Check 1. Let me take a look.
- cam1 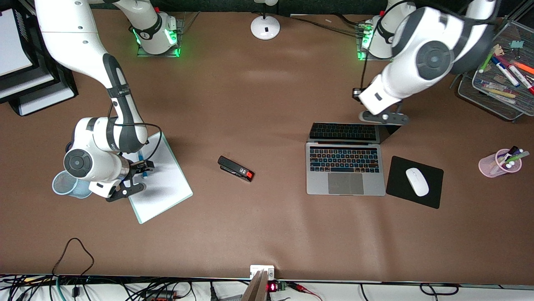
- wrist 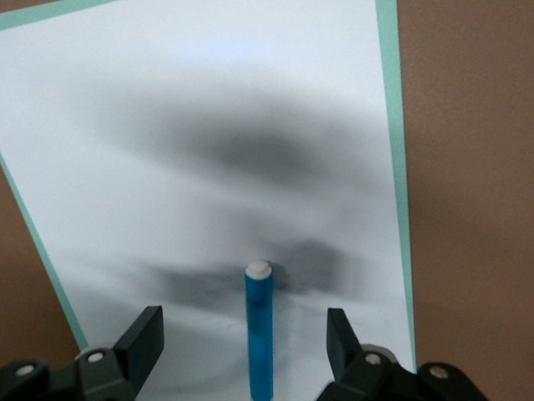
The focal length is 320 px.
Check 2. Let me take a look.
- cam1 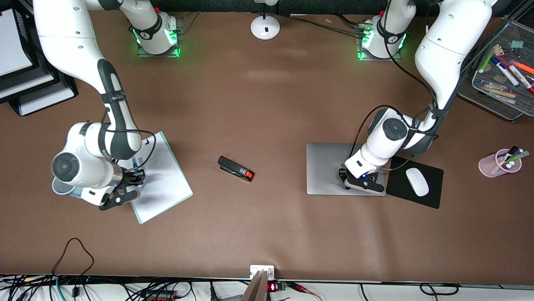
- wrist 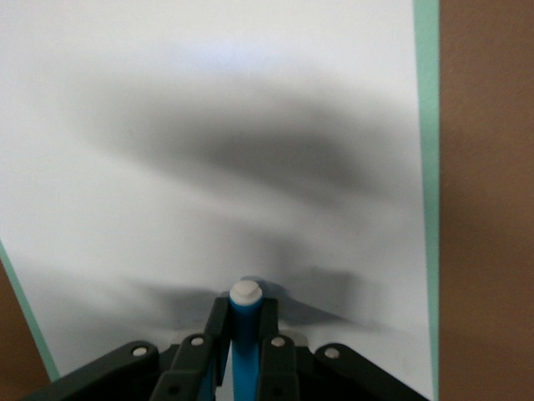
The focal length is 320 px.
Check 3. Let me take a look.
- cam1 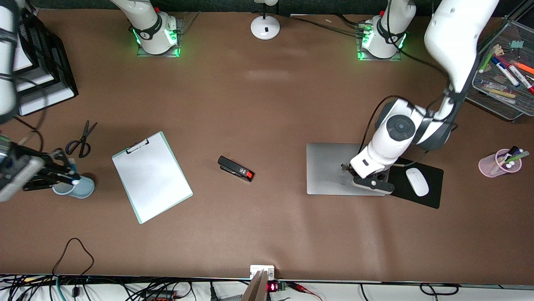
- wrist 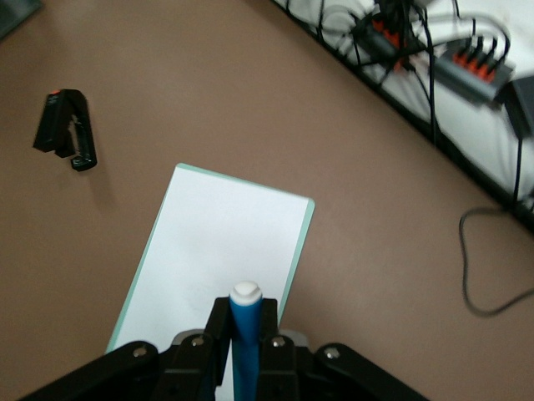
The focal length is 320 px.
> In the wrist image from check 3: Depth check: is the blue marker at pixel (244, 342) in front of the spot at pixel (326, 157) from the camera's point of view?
yes
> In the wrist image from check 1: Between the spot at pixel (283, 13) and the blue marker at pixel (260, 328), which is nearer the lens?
the spot at pixel (283, 13)
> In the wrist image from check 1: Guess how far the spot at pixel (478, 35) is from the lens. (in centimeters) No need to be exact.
about 16 cm
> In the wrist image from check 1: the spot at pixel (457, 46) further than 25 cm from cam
no
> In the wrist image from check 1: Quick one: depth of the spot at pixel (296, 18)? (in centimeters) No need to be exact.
about 16 cm
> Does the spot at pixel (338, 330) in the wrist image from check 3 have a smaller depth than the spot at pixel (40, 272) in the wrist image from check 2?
no
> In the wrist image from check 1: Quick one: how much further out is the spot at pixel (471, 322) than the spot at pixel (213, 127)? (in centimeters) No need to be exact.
about 3 cm
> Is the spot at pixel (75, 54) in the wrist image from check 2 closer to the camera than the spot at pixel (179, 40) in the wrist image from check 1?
yes
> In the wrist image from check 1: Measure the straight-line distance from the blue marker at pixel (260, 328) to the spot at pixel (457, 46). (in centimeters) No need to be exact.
about 19 cm
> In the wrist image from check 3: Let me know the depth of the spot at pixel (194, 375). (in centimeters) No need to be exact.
about 9 cm
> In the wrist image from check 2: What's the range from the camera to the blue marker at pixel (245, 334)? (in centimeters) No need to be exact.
about 15 cm
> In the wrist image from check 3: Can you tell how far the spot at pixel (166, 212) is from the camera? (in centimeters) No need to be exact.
about 49 cm
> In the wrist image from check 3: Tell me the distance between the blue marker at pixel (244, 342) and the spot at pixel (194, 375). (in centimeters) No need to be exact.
about 6 cm
